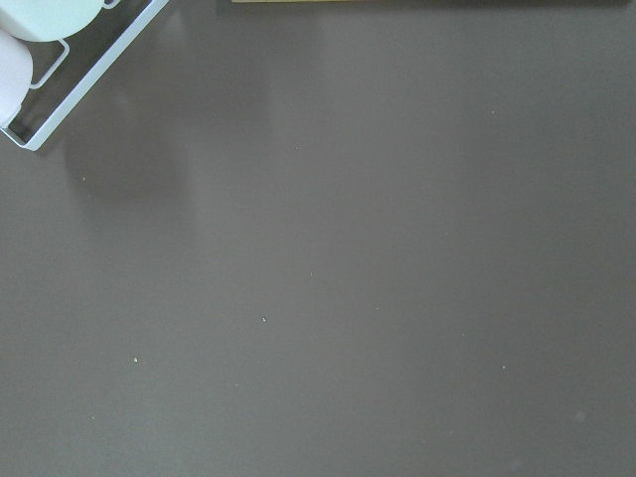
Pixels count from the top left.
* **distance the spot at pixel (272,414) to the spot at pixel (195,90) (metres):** 0.260
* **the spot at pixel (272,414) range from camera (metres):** 0.360
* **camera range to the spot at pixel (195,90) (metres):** 0.362
